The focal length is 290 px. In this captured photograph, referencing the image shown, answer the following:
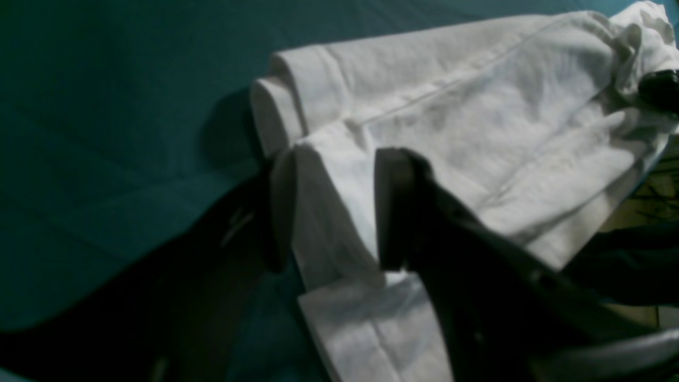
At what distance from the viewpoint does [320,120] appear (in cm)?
16.0

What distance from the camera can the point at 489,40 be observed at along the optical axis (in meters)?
0.238

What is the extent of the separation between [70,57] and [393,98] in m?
0.165

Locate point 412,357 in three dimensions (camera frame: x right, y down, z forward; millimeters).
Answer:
(42, 101, 178)

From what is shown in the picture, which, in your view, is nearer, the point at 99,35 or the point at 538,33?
the point at 99,35

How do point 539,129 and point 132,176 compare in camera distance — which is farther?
point 539,129

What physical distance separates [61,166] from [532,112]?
31.9cm

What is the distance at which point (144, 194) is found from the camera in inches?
5.18

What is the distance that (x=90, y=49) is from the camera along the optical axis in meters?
0.127

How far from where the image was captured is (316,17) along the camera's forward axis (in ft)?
0.579

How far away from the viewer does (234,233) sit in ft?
0.249

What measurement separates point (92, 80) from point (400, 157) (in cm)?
14.0

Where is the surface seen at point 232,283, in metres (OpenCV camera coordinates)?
(-0.031, 0.024, 0.078)

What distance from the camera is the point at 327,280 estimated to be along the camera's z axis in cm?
16.0

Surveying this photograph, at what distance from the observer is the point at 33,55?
118 mm

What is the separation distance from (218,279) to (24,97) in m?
0.126

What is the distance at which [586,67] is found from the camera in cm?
28.6

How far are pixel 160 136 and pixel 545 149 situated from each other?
0.956 feet

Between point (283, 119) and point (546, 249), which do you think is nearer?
point (283, 119)

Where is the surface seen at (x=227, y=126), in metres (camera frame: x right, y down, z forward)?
(-0.061, -0.035, 0.150)

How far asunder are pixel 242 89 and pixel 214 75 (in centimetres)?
1.5
